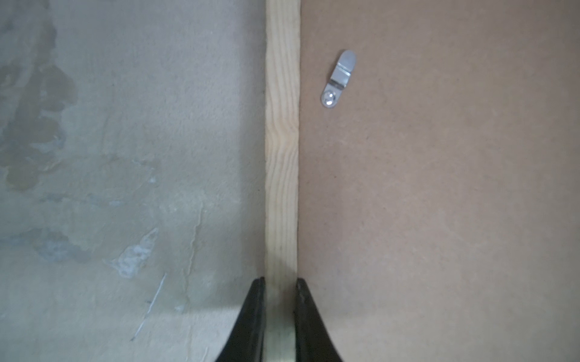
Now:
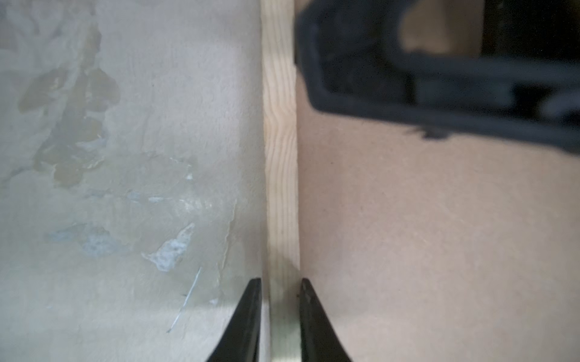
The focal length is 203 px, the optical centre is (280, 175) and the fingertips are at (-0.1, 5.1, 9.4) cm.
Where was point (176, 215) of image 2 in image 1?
[139, 220]
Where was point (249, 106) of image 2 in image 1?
[215, 108]
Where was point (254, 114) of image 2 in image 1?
[221, 116]
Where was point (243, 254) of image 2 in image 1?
[210, 260]
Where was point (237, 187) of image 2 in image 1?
[203, 191]
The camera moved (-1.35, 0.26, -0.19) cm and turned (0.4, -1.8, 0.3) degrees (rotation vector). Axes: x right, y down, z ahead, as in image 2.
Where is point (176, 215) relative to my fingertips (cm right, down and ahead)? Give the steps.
In image 1: (139, 220)
Lens distortion: small
Corrected for the turn = (139, 220) rotated by (-0.4, 1.8, -0.3) degrees = (148, 221)
Shift in x = 148 - 176 = -28 px
Pixels from centre = 148 - 280 = -132 px
Depth = (focal length × move right - pixels from centre × move ahead) / shift = (203 × (-1.35) - (-132) × (-0.19)) / (-28) = (-274.05 - 25.08) / (-28) = -299.13 / (-28) = 10.7 cm
Right of the camera = (x - centre x) × depth / focal length = (176 - 280) × 10.7 / 203 = -5.5 cm
Down from the camera = (y - centre y) × depth / focal length = (215 - 175) × 10.7 / 203 = 2.1 cm
From the fingertips = (right, down, depth) - fingertips = (-5.5, 2.1, 10.7) - (-0.1, 5.1, 9.4) = (-5.4, -3.0, 1.3) cm
Between the fingers? no
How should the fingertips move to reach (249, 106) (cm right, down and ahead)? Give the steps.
In image 1: (215, 108)
Lens distortion: small
Corrected for the turn = (215, 108) rotated by (-0.4, 1.8, -0.3) degrees = (222, 111)
Shift in x = 222 - 249 = -27 px
Pixels from centre = 222 - 280 = -58 px
Depth = (focal length × move right - pixels from centre × move ahead) / shift = (203 × (-1.35) - (-58) × (-0.19)) / (-27) = (-274.05 - 11.02) / (-27) = -285.07 / (-27) = 10.6 cm
Right of the camera ≈ -1.6 cm
Down from the camera ≈ -3.3 cm
From the fingertips = (right, down, depth) - fingertips = (-1.6, -3.3, 10.6) - (-0.1, 5.1, 9.4) = (-1.5, -8.4, 1.2) cm
Between the fingers? no
